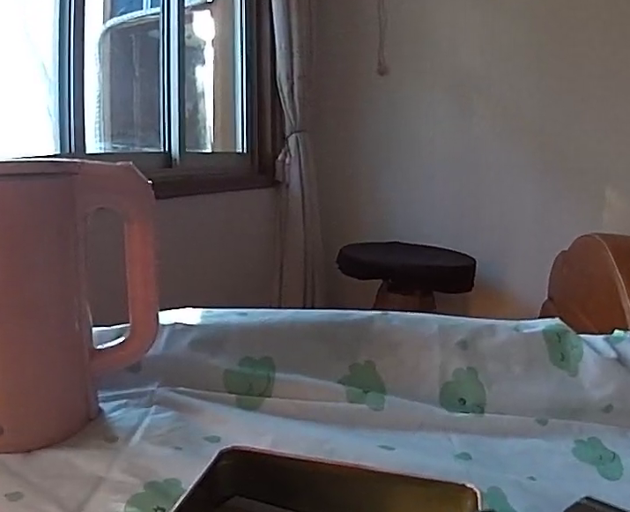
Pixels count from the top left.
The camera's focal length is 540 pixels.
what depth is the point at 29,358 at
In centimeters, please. I'd estimate 34 cm.
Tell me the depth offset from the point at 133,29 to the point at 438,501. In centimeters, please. About -141 cm.
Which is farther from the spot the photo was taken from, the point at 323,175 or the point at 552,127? The more distant is the point at 323,175.
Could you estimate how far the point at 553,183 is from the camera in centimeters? The point at 553,183 sits about 240 cm away.
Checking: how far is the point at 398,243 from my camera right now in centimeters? Depth: 253 cm.
